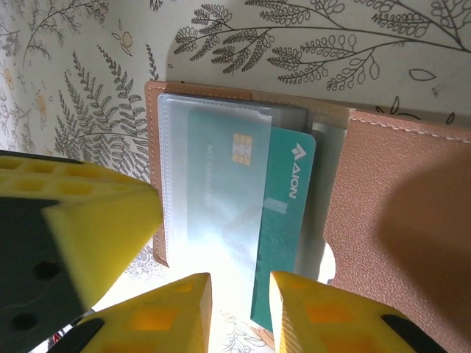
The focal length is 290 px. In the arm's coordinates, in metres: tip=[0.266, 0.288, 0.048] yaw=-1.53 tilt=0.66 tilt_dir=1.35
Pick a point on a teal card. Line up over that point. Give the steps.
Teal card: at (283, 243)
Spot straight below the gripper: (272, 257)
Gap right in the picture ~ 0.004 m
Gap up in the picture ~ 0.008 m
Picture right, in the arm's axes = (cos(yaw), sin(yaw)) = (cos(-1.53), sin(-1.53)) = (0.041, -0.999)
Picture up, in the arm's axes = (-sin(yaw), cos(yaw)) = (0.999, 0.041)
Move = gap right * picture right + gap up * picture up = 0.004 * (0.041, -0.999) + 0.008 * (0.999, 0.041) = (0.008, -0.004) m
Goal = tip + move = (0.266, 0.288) + (0.008, -0.004) = (0.274, 0.284) m
Distance to move = sqrt(0.008**2 + (-0.004)**2) = 0.009 m
Already lined up (within 0.02 m)? 0.009 < 0.02, so yes
